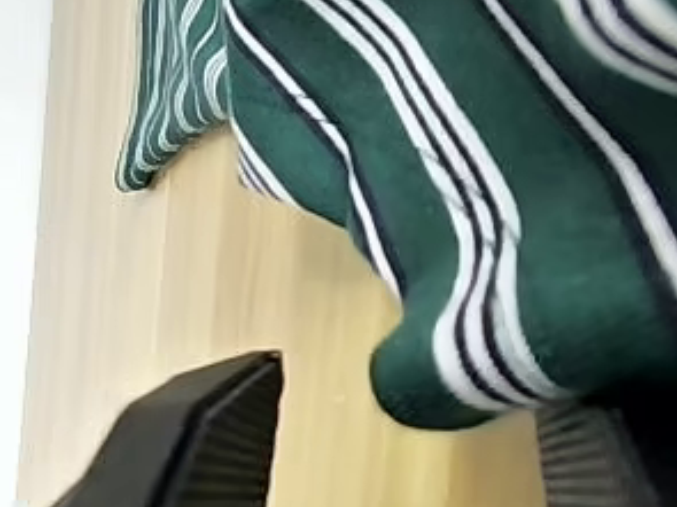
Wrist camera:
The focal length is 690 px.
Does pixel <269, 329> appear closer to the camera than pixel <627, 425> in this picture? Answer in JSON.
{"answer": false}
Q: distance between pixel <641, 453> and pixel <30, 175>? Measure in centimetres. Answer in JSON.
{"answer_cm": 71.3}
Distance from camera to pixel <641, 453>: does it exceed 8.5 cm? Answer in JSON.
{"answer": false}
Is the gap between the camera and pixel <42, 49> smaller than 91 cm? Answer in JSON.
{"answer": true}
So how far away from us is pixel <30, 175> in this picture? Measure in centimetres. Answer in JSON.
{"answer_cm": 69.6}
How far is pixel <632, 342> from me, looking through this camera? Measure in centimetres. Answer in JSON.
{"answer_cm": 7.0}
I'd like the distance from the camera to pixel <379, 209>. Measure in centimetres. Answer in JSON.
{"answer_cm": 11.6}
